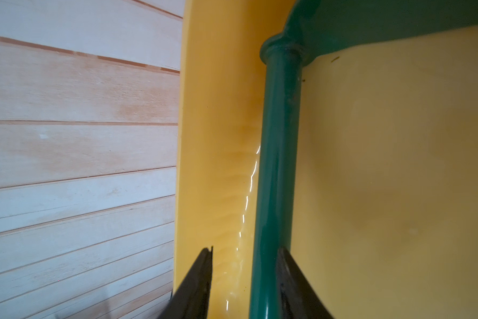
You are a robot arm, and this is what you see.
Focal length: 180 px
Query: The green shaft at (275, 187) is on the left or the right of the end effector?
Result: right
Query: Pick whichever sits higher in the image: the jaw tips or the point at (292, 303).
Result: In the image, the jaw tips appear higher than the point at (292, 303).
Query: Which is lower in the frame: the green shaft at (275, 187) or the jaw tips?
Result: In the frame, the jaw tips appear lower than the green shaft at (275, 187).
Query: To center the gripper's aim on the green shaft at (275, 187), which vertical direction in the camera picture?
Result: Move the hand up.
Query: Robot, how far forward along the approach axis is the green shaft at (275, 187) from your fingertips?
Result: Estimated 1.7 centimeters.
